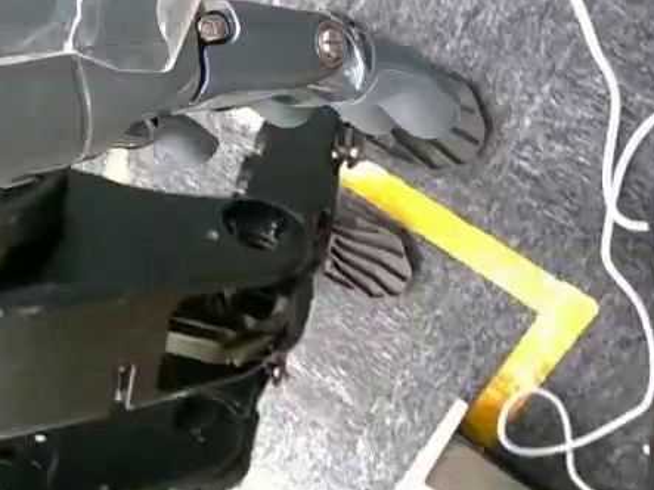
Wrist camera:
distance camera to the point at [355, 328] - 34 inches
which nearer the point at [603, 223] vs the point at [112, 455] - the point at [112, 455]
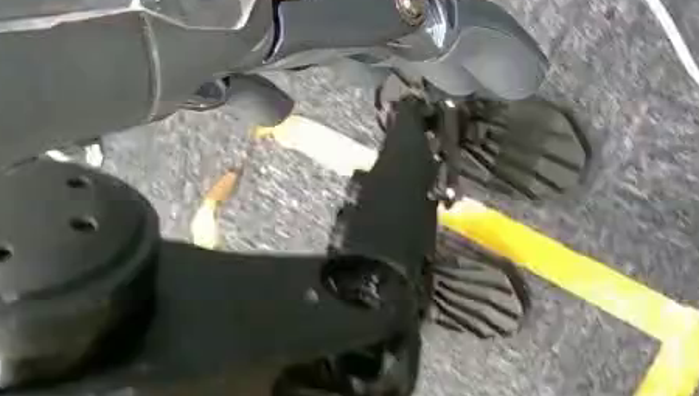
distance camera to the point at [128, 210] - 11 inches
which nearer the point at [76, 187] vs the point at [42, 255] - the point at [42, 255]
